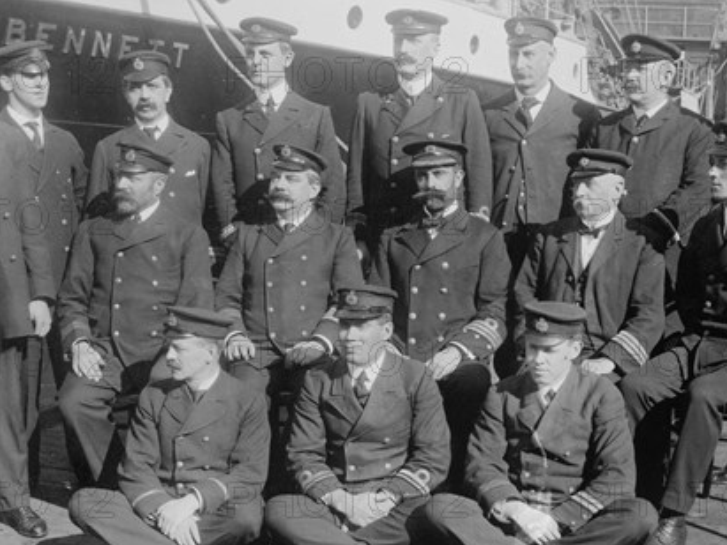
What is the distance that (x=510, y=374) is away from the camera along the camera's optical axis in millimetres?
5411

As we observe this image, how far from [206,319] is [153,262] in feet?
2.18

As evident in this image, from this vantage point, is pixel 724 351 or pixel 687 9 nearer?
pixel 724 351

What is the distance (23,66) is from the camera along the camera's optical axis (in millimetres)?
5336

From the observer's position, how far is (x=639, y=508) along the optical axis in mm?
4030

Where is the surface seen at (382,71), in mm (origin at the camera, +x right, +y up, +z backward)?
(222, 2289, -12062)

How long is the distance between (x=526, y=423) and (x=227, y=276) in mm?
1711

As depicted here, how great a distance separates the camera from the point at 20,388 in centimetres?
496

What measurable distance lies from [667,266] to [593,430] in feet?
4.26

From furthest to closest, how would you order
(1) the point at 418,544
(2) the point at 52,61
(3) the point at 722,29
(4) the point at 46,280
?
(3) the point at 722,29 > (2) the point at 52,61 > (4) the point at 46,280 > (1) the point at 418,544

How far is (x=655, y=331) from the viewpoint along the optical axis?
15.5ft

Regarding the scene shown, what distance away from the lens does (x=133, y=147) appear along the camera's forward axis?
4.92 metres

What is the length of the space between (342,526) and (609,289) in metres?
1.61

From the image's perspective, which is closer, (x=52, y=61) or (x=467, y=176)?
(x=467, y=176)

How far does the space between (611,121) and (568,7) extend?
1690 cm

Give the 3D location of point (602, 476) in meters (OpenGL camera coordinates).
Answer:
(0.94, -0.80, -4.14)

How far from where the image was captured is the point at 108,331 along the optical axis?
5001 millimetres

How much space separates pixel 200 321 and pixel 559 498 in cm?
164

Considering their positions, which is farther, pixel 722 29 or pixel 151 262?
pixel 722 29

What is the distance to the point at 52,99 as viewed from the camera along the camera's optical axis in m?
9.12

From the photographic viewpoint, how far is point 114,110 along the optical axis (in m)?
9.32

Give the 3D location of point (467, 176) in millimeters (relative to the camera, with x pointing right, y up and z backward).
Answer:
(547, 505, -5533)

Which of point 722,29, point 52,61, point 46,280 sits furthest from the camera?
point 722,29
